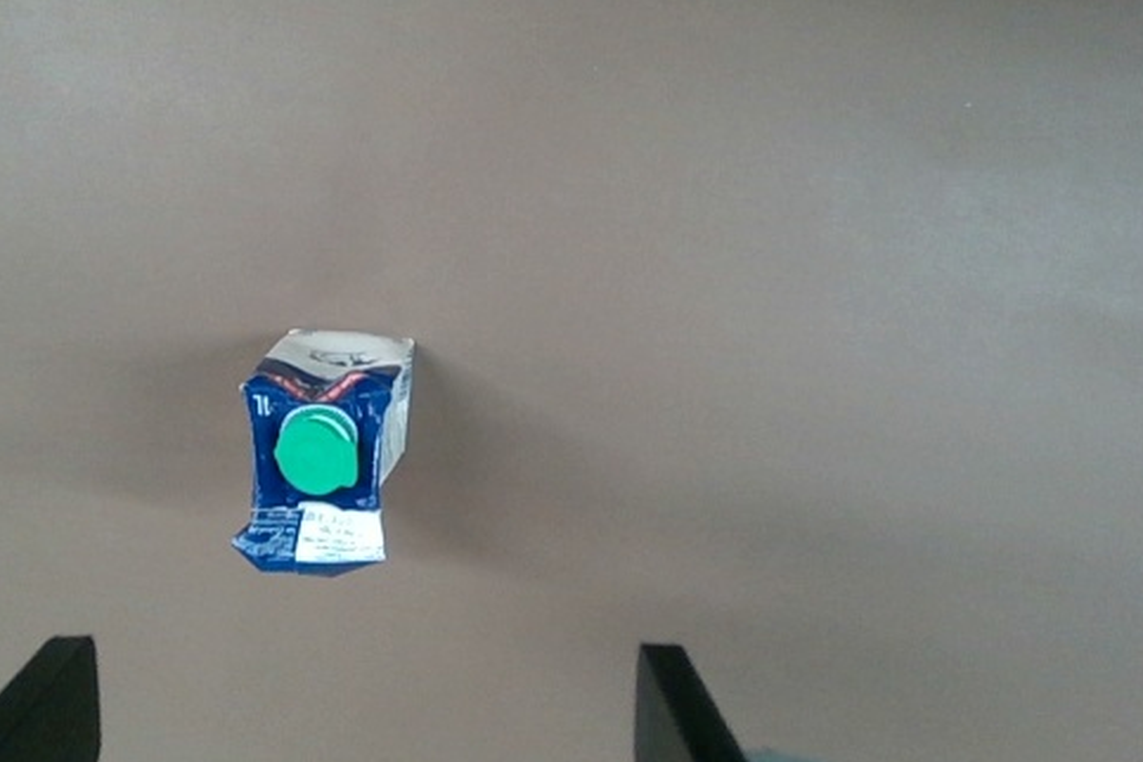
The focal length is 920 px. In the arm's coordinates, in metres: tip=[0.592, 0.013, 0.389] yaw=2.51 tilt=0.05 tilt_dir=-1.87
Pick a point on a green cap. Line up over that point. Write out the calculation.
Green cap: at (318, 436)
Spot straight below the gripper: (422, 386)
Error right in the image ≈ -0.033 m
Error up in the image ≈ 0.010 m (measured parallel to the ground, though from here the point appears below the landing spot)
Image right, in the arm's axes = (cos(yaw), sin(yaw)) = (cos(2.51), sin(2.51)) = (-0.807, 0.590)
Image up, in the arm's axes = (-sin(yaw), cos(yaw)) = (-0.590, -0.807)
Move = error right × image right + error up × image up = -0.033 × (-0.807, 0.590) + 0.010 × (-0.590, -0.807) = (0.021, -0.028) m
Goal = tip + move = (0.592, 0.013) + (0.021, -0.028) = (0.613, -0.015) m
Distance to move = √(0.021² + (-0.028)²) = 0.035 m
Lined up already (within 0.02 m)? 0.035 ≥ 0.02, so no
